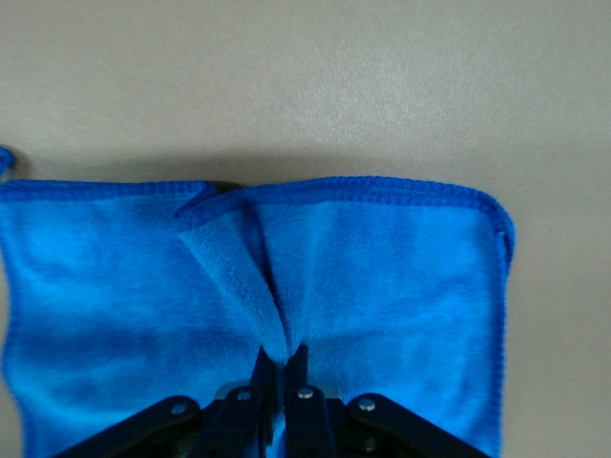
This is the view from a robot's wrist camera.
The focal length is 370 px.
- Which is at a greater distance from the camera, the spot at column 143, row 47 or the spot at column 515, row 319? Answer in a sentence.
- In this photo, of the spot at column 143, row 47 and the spot at column 515, row 319, the more distant one is the spot at column 515, row 319.
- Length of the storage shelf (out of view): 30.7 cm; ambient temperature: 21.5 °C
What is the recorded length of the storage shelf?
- 30.7 cm
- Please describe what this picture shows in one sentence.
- A black two-jawed gripper is pinching a blue cloth with stitched edges, which lies on a plain beige surface.
- Report the depth value at the towel at column 286, row 286. Answer in a sentence.
- The towel at column 286, row 286 has a depth from the camera of 5.9 in.
- What's the camera's distance to the spot at column 100, row 181? Answer in a sentence.
- Relative to the camera, the spot at column 100, row 181 sits at a depth of 6.1 in.
- How far does the camera sit from the spot at column 220, row 101? Answer in a sentence.
- Looking through the camera, the spot at column 220, row 101 is about 5.8 in away.
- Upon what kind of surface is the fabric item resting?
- On a plain beige surface
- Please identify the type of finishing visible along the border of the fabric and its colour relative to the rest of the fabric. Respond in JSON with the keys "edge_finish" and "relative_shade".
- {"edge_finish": "stitched", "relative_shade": "darker"}
